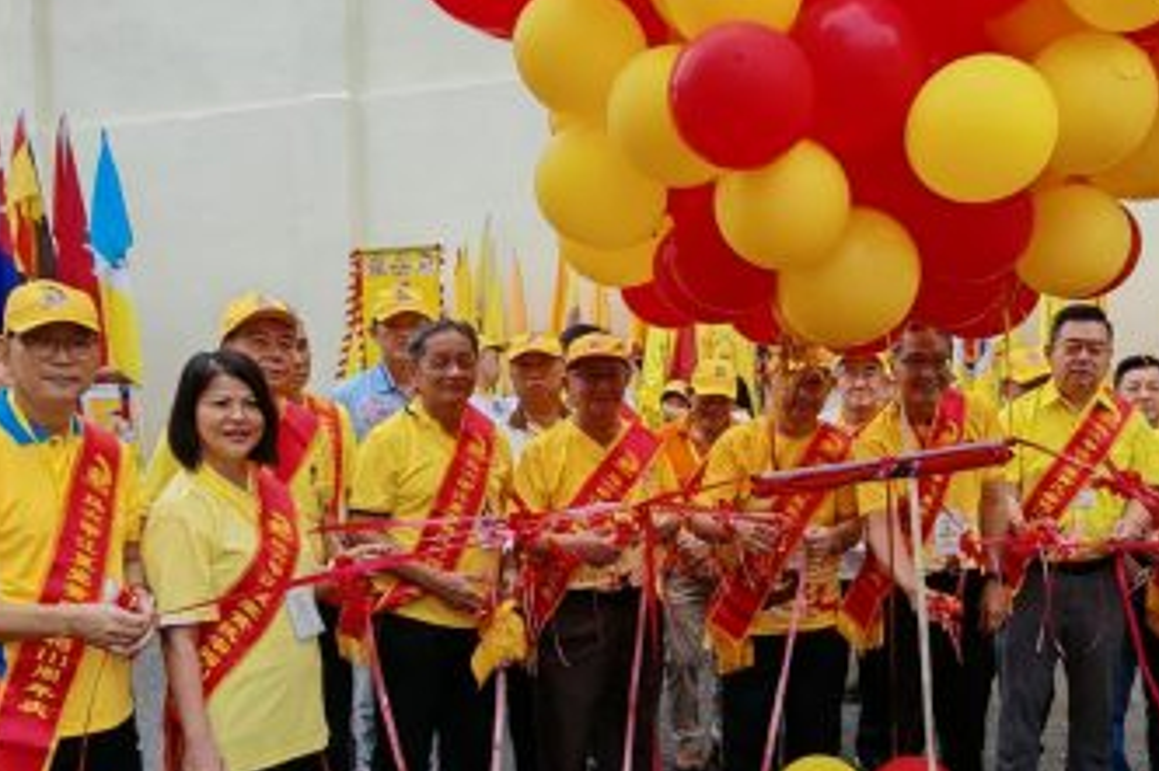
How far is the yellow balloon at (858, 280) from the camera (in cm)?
262.1
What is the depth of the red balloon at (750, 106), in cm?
229.1
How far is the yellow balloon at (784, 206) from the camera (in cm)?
246.3
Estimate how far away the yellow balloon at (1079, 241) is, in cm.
273.0
